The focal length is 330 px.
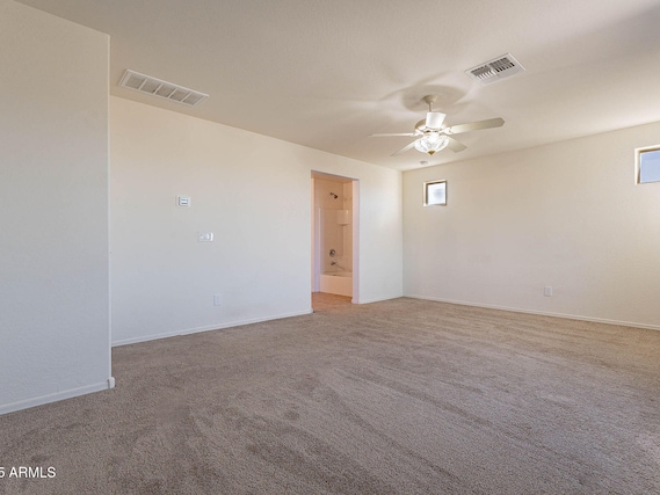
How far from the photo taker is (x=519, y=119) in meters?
3.84

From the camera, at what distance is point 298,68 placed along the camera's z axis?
2.85 meters

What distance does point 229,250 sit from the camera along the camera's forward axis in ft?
14.0

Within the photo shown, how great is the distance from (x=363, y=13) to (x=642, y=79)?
2717mm

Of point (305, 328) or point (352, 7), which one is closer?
point (352, 7)

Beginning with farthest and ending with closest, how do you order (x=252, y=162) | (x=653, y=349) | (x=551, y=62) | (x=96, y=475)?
(x=252, y=162)
(x=653, y=349)
(x=551, y=62)
(x=96, y=475)

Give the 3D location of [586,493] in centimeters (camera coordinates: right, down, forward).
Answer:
(109, 104, 134)

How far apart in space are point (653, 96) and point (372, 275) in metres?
4.42

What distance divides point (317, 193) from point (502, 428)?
6.80 meters

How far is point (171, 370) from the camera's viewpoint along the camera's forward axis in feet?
9.17

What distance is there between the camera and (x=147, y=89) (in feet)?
10.8

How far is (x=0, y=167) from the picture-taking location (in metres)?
2.12

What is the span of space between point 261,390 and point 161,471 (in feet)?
2.95

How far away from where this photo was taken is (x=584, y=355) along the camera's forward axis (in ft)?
10.0

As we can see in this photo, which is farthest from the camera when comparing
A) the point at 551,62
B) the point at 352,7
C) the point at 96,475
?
the point at 551,62

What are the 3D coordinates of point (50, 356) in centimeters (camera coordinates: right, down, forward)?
(-186, 73, 227)

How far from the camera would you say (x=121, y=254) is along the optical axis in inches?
137

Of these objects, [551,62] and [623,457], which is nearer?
[623,457]

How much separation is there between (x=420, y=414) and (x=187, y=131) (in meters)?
3.80

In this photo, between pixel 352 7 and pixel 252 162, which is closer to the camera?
pixel 352 7

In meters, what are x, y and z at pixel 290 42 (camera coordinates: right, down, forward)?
(-0.29, -1.55, 2.49)

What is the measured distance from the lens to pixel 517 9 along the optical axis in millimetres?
2065

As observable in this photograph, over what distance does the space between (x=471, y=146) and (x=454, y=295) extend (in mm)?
2636
